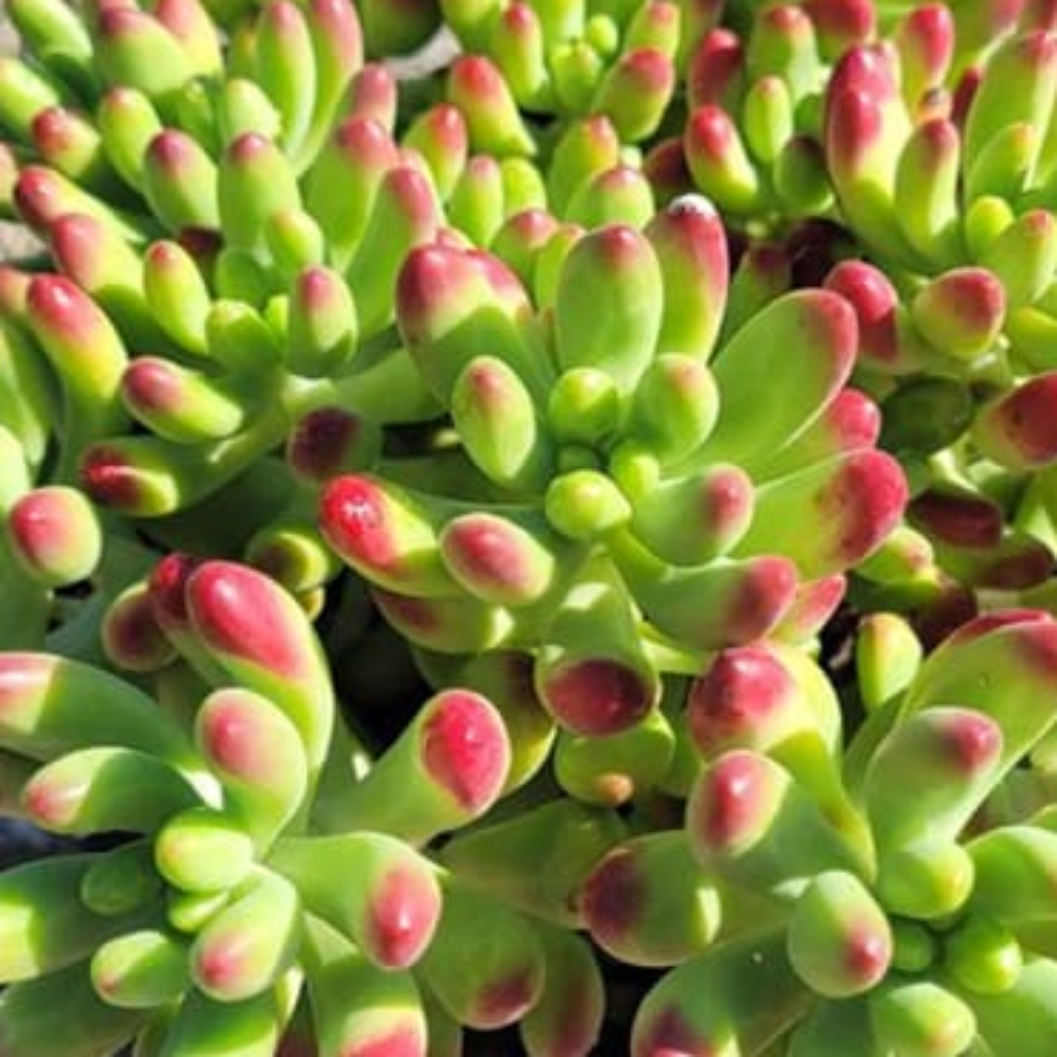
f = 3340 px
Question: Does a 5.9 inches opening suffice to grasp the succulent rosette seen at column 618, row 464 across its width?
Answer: yes

